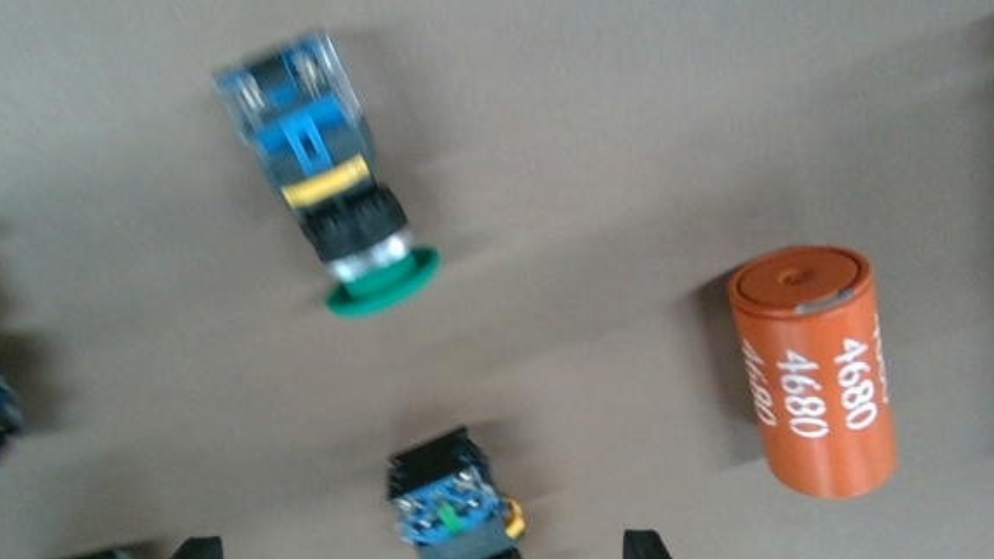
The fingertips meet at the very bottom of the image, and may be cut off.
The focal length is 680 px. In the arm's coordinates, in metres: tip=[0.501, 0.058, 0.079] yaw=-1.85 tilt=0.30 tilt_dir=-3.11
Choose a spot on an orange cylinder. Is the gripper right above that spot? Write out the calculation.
Orange cylinder: pixel (803, 302)
Going straight down, the gripper lands at: (417, 376)
Gap right in the image ≈ 0.124 m
Gap up in the image ≈ 0.035 m
Image right, in the arm's axes = (cos(yaw), sin(yaw)) = (cos(-1.85), sin(-1.85)) = (-0.276, -0.961)
Image up, in the arm's axes = (-sin(yaw), cos(yaw)) = (0.961, -0.276)
Move = gap right × image right + gap up × image up = 0.124 × (-0.276, -0.961) + 0.035 × (0.961, -0.276) = (-0.001, -0.129) m
New position = tip + move = (0.501, 0.058) + (-0.001, -0.129) = (0.500, -0.071) m
Length of the move = √((-0.001)² + (-0.129)²) = 0.129 m
Lined up (within 0.02 m)? 0.129 ≥ 0.02, so no
